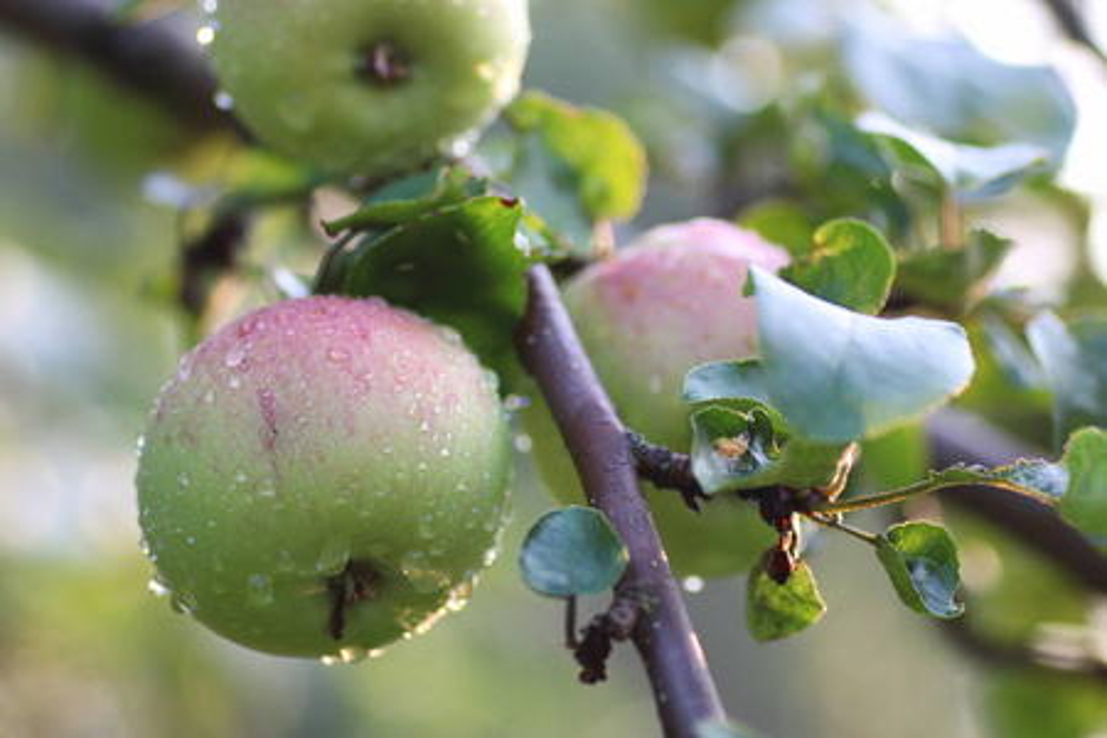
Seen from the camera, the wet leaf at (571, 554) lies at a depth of 0.321 m.
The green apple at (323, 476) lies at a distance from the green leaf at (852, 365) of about 0.103 m.
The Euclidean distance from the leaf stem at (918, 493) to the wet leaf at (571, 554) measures 0.068 m.
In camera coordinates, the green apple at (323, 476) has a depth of 0.344 m.
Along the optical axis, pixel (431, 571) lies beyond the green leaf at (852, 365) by 0.056 m.
